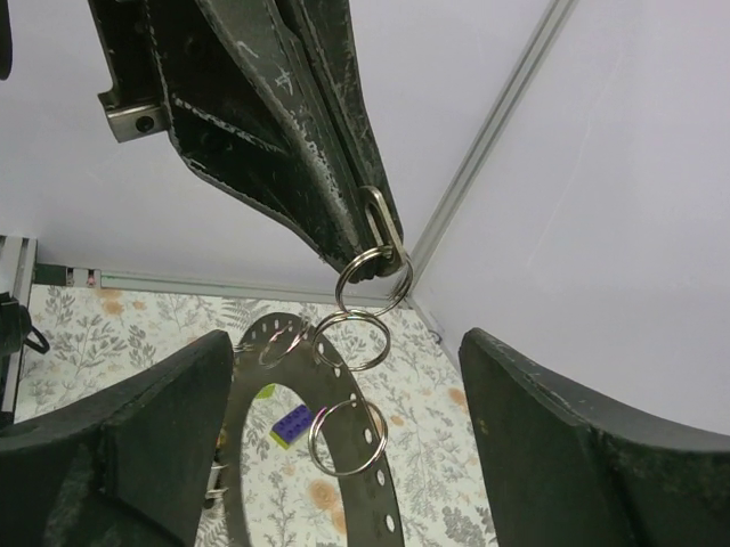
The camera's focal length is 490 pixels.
Query: In this photo, does point [114, 50] lie less than 300 millimeters from the point the shot was taken from? Write 1 for yes and 0 for no.
Result: 1
Query: What is the distance between the camera and point [441, 300]? Give it in millimeters. No need to be exact.
Result: 1054
Query: How far does the camera sit from point [632, 218]? Give it in millimeters. No need to be exact.
Result: 730
Query: Could you check which is nearer to the camera, point [426, 323] or point [1, 182]?
Result: point [1, 182]
Query: Give me the direct distance from point [441, 300] to point [1, 182]. Give it in millimeters. No need to be exact.
Result: 800
Query: How distant is point [655, 292] from point [632, 218]? Give it in millimeters. No need to be exact.
Result: 113
Query: How far back from the lens is point [631, 146]? Give it in millimeters. No need to be exact.
Result: 740
Query: Distance of point [114, 50] relative to point [426, 323]? Give it in millimeters. No need to be exact.
Result: 945
